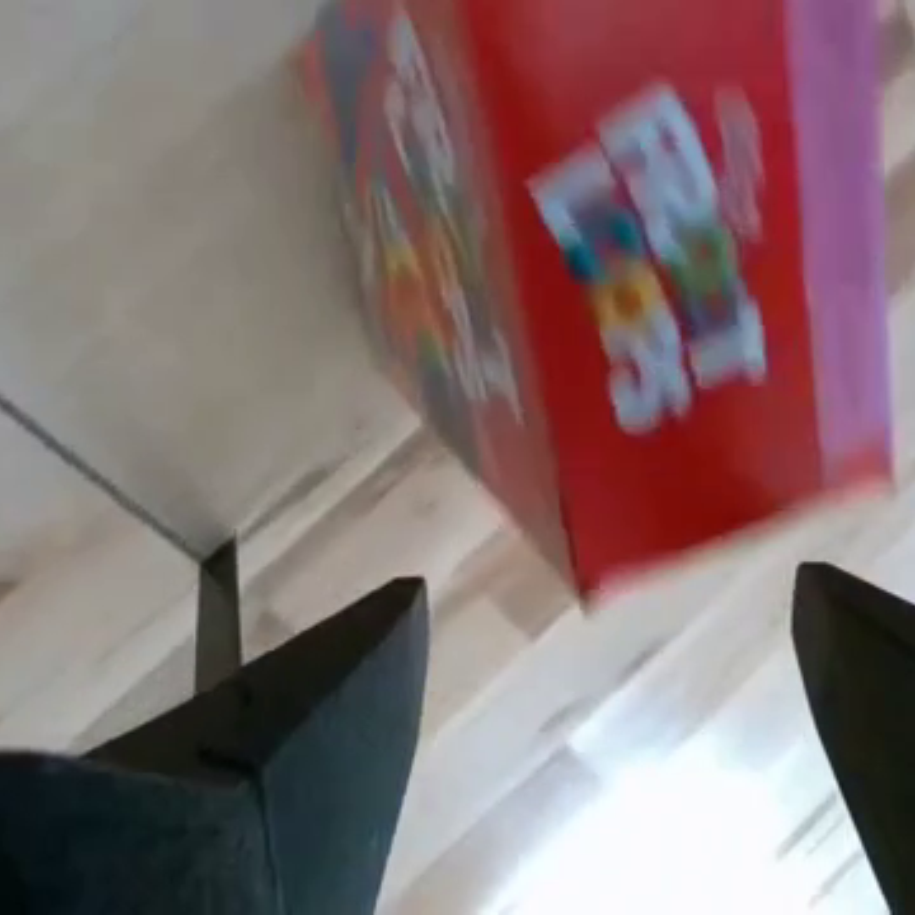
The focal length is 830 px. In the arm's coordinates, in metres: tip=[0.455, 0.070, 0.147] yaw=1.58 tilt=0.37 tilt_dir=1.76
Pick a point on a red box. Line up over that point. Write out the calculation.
Red box: pixel (611, 151)
Where the gripper would land: (390, 381)
Gap right in the image ≈ -0.011 m (as if seen from straight overhead; perspective puts the point's pixel right of the landing spot)
Gap up in the image ≈ 0.055 m
Image right, in the arm's axes = (cos(yaw), sin(yaw)) = (cos(1.58), sin(1.58)) = (-0.009, 1.000)
Image up, in the arm's axes = (-sin(yaw), cos(yaw)) = (-1.000, -0.009)
Move = gap right × image right + gap up × image up = -0.011 × (-0.009, 1.000) + 0.055 × (-1.000, -0.009) = (-0.055, -0.011) m
Goal = tip + move = (0.455, 0.070) + (-0.055, -0.011) = (0.400, 0.059) m
Length of the move = √((-0.055)² + (-0.011)²) = 0.056 m
Lined up before moving (within 0.02 m)? 0.056 ≥ 0.02, so no
